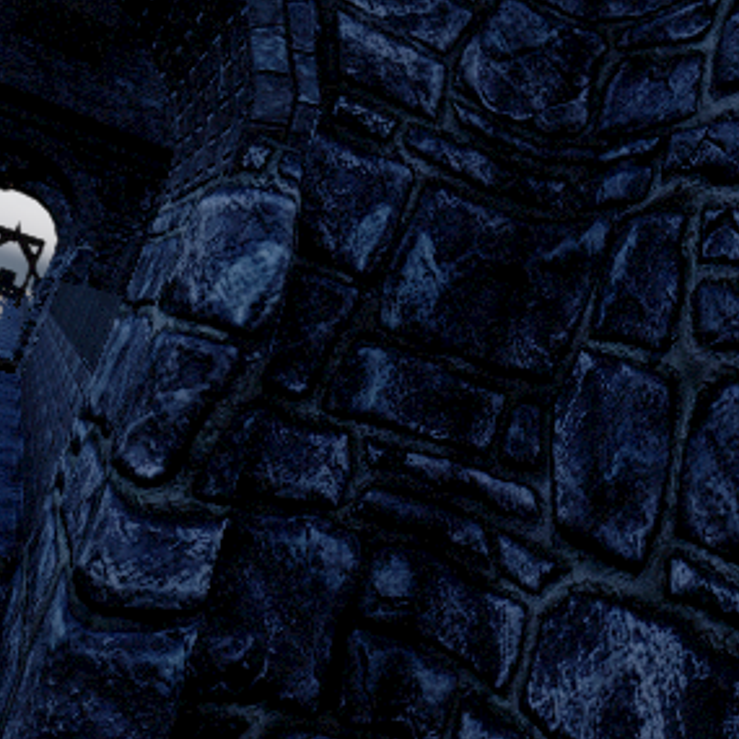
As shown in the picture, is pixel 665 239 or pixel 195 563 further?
pixel 195 563

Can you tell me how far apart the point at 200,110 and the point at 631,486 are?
122 inches

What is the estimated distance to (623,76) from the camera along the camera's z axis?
3969 millimetres

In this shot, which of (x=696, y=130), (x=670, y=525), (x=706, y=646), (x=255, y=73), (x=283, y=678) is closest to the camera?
(x=706, y=646)

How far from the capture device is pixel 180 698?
13.0 ft

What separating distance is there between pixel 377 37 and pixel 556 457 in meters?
2.17

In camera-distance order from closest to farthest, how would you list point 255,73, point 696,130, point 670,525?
1. point 670,525
2. point 696,130
3. point 255,73

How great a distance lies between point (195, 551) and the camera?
3637mm

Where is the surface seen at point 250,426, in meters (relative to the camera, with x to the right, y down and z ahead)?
(-0.49, 0.21, 3.73)

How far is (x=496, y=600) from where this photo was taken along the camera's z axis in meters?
3.81

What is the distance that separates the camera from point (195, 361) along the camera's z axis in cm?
354

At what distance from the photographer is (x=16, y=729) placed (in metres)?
3.68

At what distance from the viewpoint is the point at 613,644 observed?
122 inches

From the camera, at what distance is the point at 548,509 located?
364cm

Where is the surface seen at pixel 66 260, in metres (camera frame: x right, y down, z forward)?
(-5.22, -2.04, 15.13)

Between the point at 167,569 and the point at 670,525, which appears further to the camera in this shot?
the point at 167,569

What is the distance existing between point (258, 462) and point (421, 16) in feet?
7.56

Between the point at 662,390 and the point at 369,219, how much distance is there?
163cm

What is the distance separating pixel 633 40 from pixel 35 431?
665 centimetres

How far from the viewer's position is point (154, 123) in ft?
47.4

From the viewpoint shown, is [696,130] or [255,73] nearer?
[696,130]

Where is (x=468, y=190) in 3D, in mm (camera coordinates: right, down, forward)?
(519, -942, 4184)

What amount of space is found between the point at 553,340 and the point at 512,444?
528 mm
